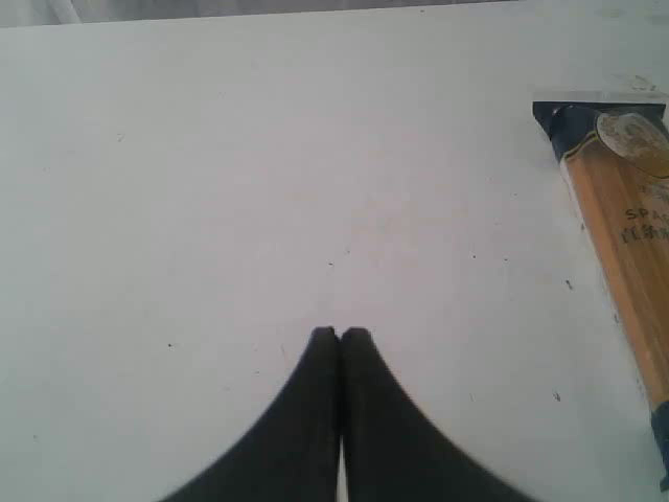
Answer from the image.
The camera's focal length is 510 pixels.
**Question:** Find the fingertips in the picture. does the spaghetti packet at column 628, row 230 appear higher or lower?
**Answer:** The spaghetti packet at column 628, row 230 is higher in the picture.

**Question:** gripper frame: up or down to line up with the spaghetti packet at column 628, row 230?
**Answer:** It's down in the gripper's frame.

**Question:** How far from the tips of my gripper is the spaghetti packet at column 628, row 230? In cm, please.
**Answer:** The spaghetti packet at column 628, row 230 is 24.8 cm away.

